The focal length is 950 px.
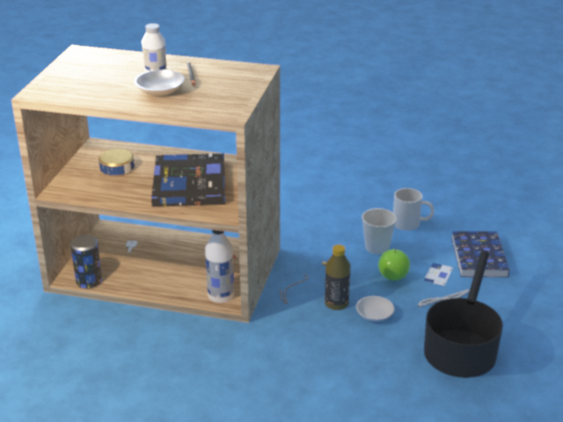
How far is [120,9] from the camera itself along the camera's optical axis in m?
4.05

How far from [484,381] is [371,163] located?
989mm

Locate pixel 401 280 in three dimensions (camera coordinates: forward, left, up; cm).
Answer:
(239.9, -30.5, -17.7)

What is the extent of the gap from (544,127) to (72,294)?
5.435ft

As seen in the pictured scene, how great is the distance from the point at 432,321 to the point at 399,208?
18.39 inches

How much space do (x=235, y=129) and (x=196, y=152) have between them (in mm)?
437

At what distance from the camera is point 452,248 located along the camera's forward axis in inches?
99.29

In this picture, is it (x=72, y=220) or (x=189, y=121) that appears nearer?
(x=189, y=121)

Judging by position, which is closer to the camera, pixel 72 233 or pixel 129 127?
pixel 72 233

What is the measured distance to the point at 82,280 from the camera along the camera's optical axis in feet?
7.63

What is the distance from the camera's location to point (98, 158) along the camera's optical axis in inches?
93.62

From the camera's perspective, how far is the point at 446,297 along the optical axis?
7.649ft

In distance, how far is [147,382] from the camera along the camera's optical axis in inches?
81.91

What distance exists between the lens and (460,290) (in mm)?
2365

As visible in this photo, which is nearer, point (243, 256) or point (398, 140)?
point (243, 256)

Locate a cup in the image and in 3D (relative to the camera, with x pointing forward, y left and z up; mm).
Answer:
[378, 229], at (2443, -251, -49)

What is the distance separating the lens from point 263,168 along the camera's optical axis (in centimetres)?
220.3

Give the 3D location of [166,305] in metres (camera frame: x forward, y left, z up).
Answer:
(2.289, 0.278, -0.229)
